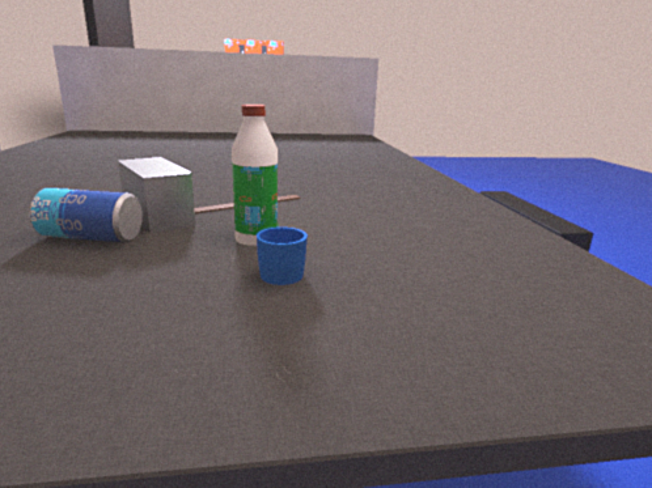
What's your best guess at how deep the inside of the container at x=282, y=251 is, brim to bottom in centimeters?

4.1 cm

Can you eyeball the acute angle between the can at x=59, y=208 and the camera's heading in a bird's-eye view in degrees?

84 degrees

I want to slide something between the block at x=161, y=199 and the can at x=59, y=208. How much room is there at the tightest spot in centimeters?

0.7 cm

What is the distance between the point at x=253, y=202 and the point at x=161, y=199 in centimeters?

14.5 cm

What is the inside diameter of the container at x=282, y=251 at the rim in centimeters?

5.0 cm

